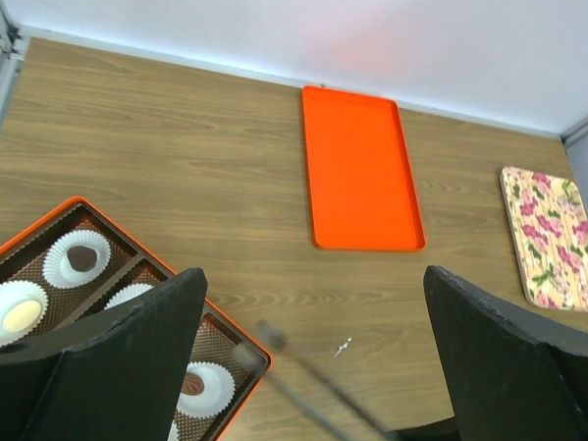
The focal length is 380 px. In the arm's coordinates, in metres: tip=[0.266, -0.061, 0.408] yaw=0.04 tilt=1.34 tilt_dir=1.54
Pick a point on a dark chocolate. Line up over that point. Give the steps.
Dark chocolate: pixel (192, 384)
Spot straight below the gripper: (224, 367)
Offset right in the picture ~ -0.035 m
Offset up in the picture ~ -0.021 m
Picture right, in the arm's axes = (cos(yaw), sin(yaw)) = (cos(0.04), sin(0.04)) = (0.999, 0.040)
Picture up, in the arm's axes = (-sin(yaw), cos(yaw)) = (-0.040, 0.999)
Move = offset right * picture right + offset up * picture up = -0.035 * (0.999, 0.040) + (-0.021) * (-0.040, 0.999) = (-0.034, -0.022) m
New position = tip + move = (0.266, -0.061) + (-0.034, -0.022) = (0.232, -0.083) m
Length of the move = sqrt((-0.034)**2 + (-0.022)**2) = 0.040 m
Lined up to begin with (within 0.02 m)? 0.040 >= 0.02, so no
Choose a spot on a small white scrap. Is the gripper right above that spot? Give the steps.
Small white scrap: pixel (343, 347)
Spot straight below the gripper: (224, 367)
Offset right in the picture ~ 0.168 m
Offset up in the picture ~ 0.035 m
Picture right, in the arm's axes = (cos(yaw), sin(yaw)) = (cos(0.04), sin(0.04)) = (0.999, 0.040)
Picture up, in the arm's axes = (-sin(yaw), cos(yaw)) = (-0.040, 0.999)
Move = offset right * picture right + offset up * picture up = 0.168 * (0.999, 0.040) + 0.035 * (-0.040, 0.999) = (0.166, 0.042) m
New position = tip + move = (0.266, -0.061) + (0.166, 0.042) = (0.432, -0.019) m
Length of the move = sqrt(0.166**2 + 0.042**2) = 0.171 m
Lined up (within 0.02 m)? 0.171 >= 0.02, so no
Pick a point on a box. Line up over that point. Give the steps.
Box: pixel (81, 200)
Spot straight below the gripper: (224, 367)
Offset right in the picture ~ -0.192 m
Offset up in the picture ~ 0.182 m
Picture right, in the arm's axes = (cos(yaw), sin(yaw)) = (cos(0.04), sin(0.04)) = (0.999, 0.040)
Picture up, in the arm's axes = (-sin(yaw), cos(yaw)) = (-0.040, 0.999)
Move = offset right * picture right + offset up * picture up = -0.192 * (0.999, 0.040) + 0.182 * (-0.040, 0.999) = (-0.199, 0.174) m
New position = tip + move = (0.266, -0.061) + (-0.199, 0.174) = (0.067, 0.113) m
Length of the move = sqrt((-0.199)**2 + 0.174**2) = 0.264 m
Lined up to begin with (within 0.02 m)? 0.264 >= 0.02, so no
